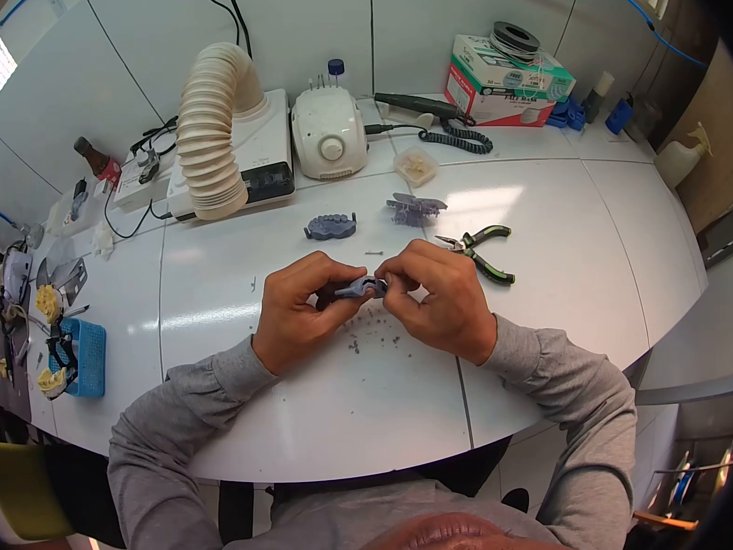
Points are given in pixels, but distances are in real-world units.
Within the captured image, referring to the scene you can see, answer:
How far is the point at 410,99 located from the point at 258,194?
0.293m

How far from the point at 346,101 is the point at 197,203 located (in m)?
0.259

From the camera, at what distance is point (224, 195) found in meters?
0.244

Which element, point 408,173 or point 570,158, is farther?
point 570,158

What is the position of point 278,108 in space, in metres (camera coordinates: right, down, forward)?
(-0.132, -0.256, 0.370)

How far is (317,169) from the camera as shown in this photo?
1.242 ft

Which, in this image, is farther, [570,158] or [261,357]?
[570,158]

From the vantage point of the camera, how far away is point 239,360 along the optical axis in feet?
0.887

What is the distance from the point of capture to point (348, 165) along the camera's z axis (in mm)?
386

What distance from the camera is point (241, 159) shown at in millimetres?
344

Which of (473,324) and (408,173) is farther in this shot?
(408,173)

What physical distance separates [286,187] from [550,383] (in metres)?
0.406

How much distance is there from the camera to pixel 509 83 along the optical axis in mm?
335

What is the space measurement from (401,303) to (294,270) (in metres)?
0.104

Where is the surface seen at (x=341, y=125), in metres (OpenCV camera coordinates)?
(-0.032, -0.204, 0.353)

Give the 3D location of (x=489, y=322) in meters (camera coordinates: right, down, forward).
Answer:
(0.122, 0.047, 0.262)

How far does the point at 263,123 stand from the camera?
14.09 inches

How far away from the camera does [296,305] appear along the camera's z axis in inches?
10.20

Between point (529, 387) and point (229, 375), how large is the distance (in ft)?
1.043

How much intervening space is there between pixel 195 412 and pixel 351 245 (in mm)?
281

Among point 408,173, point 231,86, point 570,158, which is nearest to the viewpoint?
point 231,86

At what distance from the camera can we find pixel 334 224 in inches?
14.14

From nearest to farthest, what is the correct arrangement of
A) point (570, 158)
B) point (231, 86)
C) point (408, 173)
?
point (231, 86) → point (408, 173) → point (570, 158)
